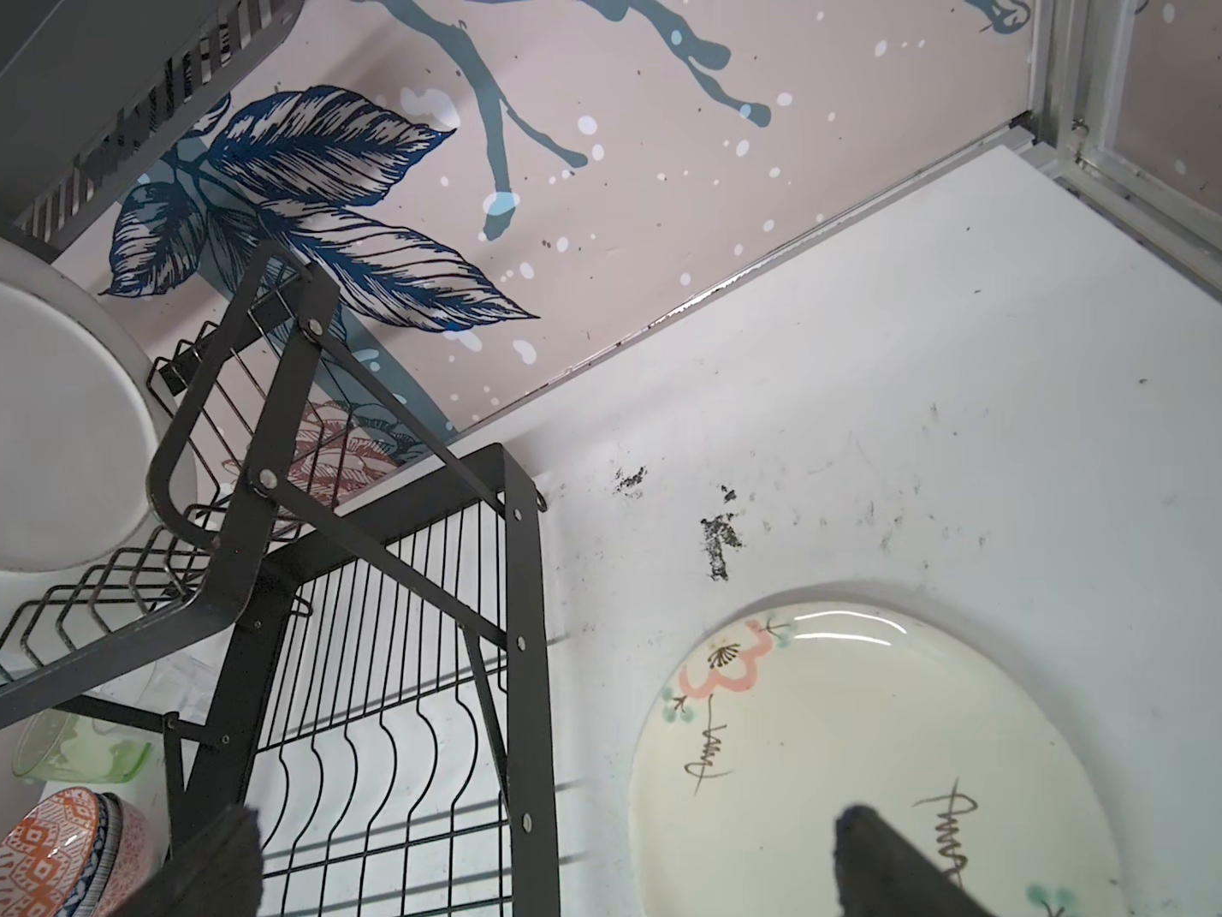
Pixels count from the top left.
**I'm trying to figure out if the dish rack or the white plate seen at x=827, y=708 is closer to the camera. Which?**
The white plate.

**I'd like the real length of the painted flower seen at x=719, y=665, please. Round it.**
0.06 metres.

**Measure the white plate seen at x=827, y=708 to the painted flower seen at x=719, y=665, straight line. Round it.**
0.06 metres.

